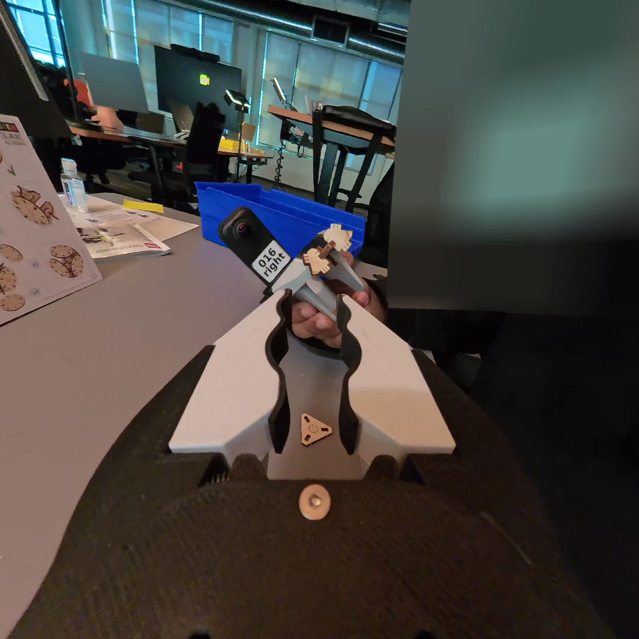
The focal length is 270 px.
how far between point <325, 4> and point <231, 588>
Give it in mm. Tell me briefly.
Answer:
Approximately 5911 millimeters.
What distance is point <50, 619> from the camera at, in mm? Tell me briefly.
Answer:
Roughly 40 millimeters.
Compute the depth of point <325, 4> in camera coordinates. Give it in mm. Tell me briefly.
Answer:
Somewhere near 3825 millimeters.
Tell me: point <605, 495> or point <575, 360>, which is nearer the camera? Tell me briefly.
Answer:
Point <605, 495> sits closer.
Camera distance of point <94, 149>, in mm? Tell me briefly.
Answer:
Maybe 1923 millimeters.
Measure the straight-line distance from point <605, 495> to point <587, 614>. Give it in mm. Tell me briefly.
Answer:
Roughly 202 millimeters in a straight line.
